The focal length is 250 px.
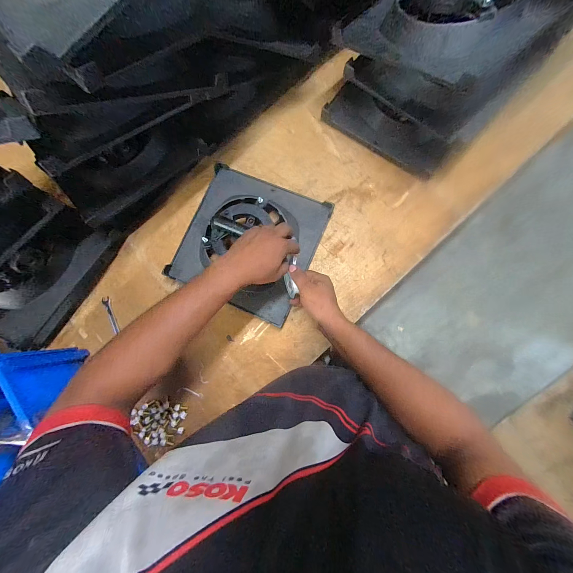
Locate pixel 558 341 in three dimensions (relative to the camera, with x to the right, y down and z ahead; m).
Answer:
(1.308, 0.264, 1.179)

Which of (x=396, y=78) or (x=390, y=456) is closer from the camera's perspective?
(x=390, y=456)

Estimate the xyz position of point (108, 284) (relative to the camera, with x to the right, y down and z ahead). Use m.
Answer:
(-0.422, -0.005, 0.581)

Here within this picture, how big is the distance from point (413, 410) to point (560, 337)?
1.418 m

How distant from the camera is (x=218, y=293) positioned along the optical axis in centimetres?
33.9

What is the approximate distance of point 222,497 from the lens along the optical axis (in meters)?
0.178

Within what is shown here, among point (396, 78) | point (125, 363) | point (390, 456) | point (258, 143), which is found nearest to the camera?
point (390, 456)

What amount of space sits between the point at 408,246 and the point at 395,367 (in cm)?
30.3

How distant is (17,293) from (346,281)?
0.656 metres

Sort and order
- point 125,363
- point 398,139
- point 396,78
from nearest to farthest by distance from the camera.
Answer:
point 125,363 → point 396,78 → point 398,139

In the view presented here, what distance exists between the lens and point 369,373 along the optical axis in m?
0.365

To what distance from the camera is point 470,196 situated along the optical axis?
55.6 centimetres

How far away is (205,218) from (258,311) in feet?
0.805

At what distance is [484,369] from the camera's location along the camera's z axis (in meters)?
1.248

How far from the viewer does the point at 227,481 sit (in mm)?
189

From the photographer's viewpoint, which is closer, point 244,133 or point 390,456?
point 390,456

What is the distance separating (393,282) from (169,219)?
0.541 metres

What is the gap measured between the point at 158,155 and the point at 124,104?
0.392 ft

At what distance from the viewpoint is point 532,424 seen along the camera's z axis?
1.197m

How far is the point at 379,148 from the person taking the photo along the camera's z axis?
0.567 metres

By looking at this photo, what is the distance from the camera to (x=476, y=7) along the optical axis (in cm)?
36.8

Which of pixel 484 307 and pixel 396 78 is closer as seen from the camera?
pixel 396 78

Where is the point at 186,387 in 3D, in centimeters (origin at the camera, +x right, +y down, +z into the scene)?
(-21.9, 22.2, 53.7)
